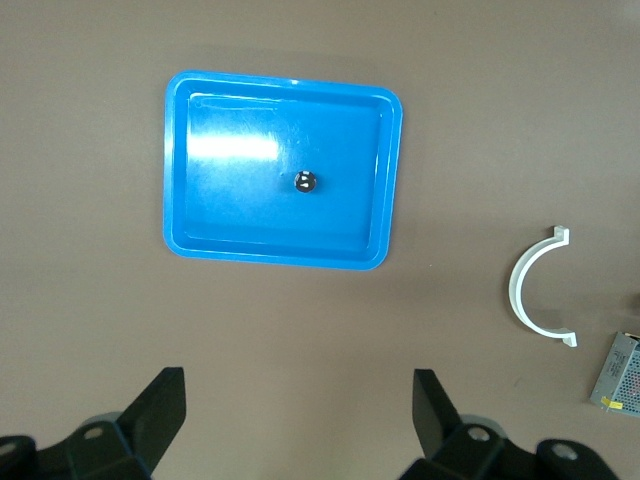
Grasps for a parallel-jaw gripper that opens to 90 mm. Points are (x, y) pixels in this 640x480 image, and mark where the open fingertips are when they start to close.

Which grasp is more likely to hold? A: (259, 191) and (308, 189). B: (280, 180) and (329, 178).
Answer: B

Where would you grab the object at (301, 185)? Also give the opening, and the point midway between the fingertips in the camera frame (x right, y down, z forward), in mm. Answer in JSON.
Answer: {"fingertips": [[298, 165], [311, 197]], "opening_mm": 50, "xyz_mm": [-26, -92, 567]}

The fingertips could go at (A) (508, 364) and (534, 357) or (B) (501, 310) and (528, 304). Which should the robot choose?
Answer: B

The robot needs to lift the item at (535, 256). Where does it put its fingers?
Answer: [[498, 309], [527, 298]]

